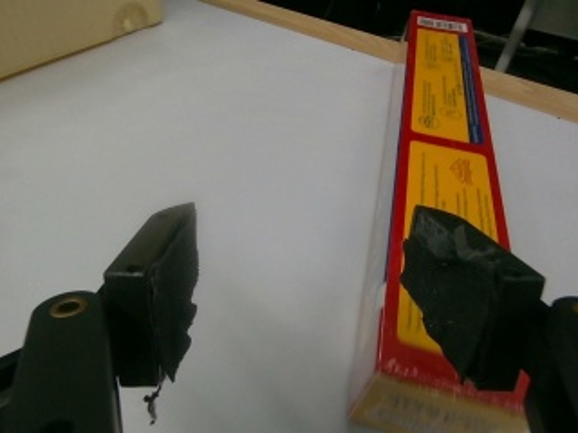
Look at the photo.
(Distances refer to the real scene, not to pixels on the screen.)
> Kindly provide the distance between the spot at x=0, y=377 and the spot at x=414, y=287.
8.8 centimeters.
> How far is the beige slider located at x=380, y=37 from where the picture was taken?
Not found.
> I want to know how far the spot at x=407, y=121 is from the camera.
23.6 centimeters.
